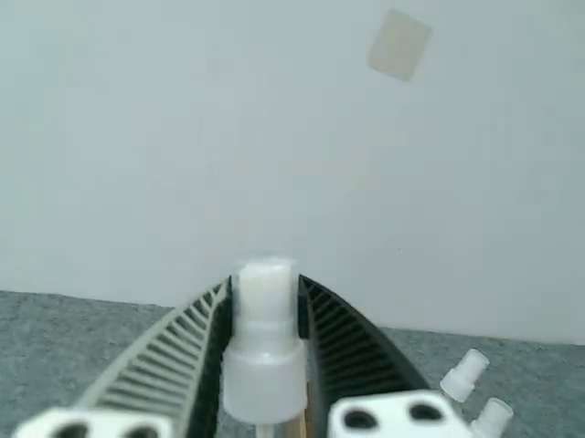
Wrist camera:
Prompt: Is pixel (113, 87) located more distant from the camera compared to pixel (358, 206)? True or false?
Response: false

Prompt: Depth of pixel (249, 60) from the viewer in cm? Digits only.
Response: 45

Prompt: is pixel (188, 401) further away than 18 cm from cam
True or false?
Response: false

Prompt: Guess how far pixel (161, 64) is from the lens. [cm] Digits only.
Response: 44

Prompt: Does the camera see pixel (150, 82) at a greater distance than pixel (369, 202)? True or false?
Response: false

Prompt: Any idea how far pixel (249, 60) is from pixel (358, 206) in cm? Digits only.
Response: 23

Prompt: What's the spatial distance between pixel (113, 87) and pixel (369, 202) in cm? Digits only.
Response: 34

